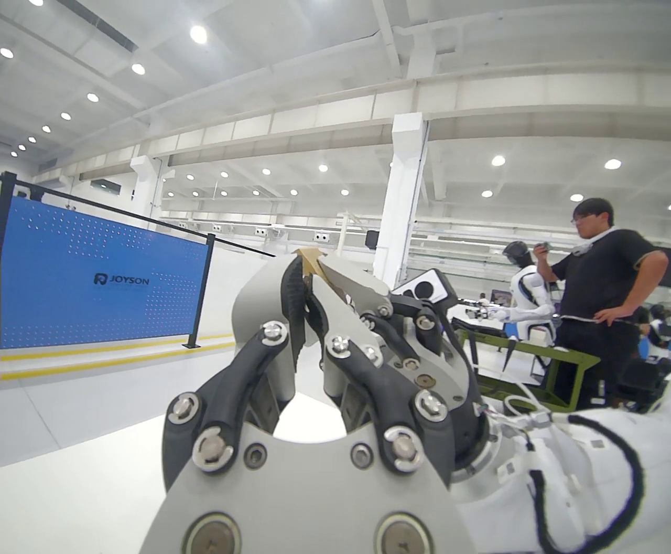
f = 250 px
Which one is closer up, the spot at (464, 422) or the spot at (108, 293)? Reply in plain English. The spot at (464, 422) is nearer.
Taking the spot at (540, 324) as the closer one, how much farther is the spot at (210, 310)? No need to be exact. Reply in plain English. Around 3ft, I think.
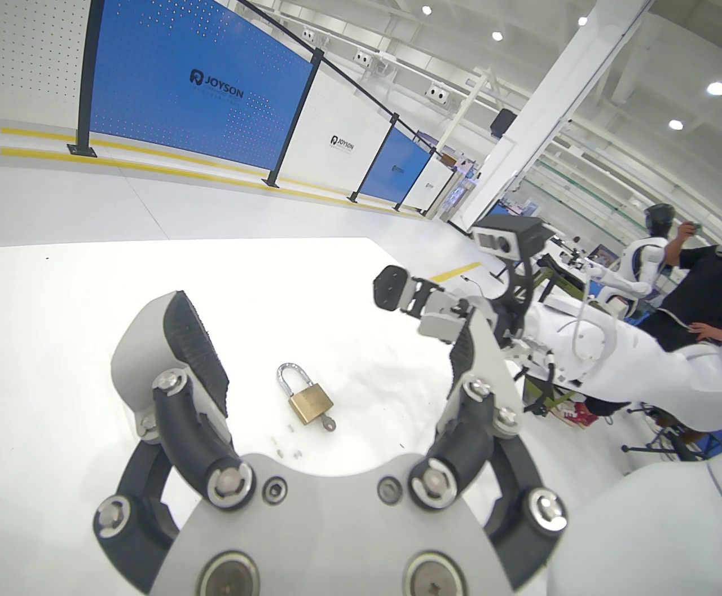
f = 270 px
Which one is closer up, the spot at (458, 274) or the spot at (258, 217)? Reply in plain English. The spot at (258, 217) is nearer.
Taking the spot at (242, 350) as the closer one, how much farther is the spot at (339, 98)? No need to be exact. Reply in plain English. Around 7ft, I think.
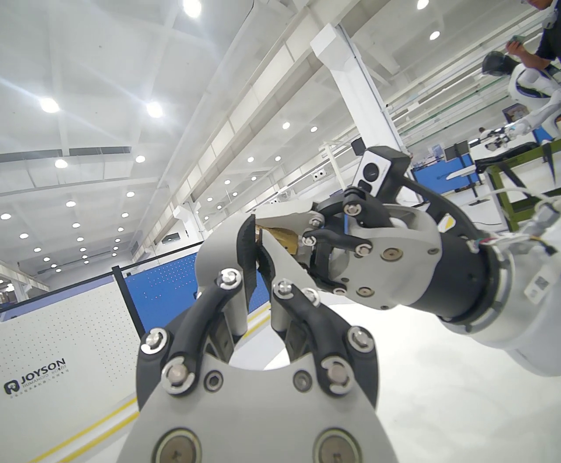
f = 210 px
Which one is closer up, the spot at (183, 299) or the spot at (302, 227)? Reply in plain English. The spot at (302, 227) is nearer.
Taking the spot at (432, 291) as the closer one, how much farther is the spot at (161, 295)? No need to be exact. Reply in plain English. Around 6ft, I think.
